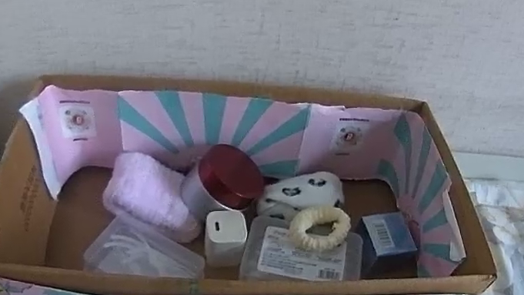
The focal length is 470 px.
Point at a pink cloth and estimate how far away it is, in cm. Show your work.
Location: (145, 186)
Edge pixels: (111, 176), (191, 210)
Apparent size = √((191 - 111)² + (210 - 176)²) = 87 px
True size ≈ 6.8 cm
Distance from the camera = focal length × true size / apparent size = 470 × 6.8 / 87 = 36.7 cm
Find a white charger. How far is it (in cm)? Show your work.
Location: (225, 235)
Edge pixels: (225, 209), (225, 267)
Apparent size = 267 - 209 = 58 px
True size ≈ 4.4 cm
Distance from the camera = focal length × true size / apparent size = 470 × 4.4 / 58 = 35.7 cm
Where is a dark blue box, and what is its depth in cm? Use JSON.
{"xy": [385, 243], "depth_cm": 35.4}
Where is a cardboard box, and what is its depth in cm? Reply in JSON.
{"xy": [12, 207], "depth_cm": 30.3}
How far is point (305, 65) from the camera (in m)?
0.350
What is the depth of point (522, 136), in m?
0.408
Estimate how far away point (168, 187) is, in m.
0.370
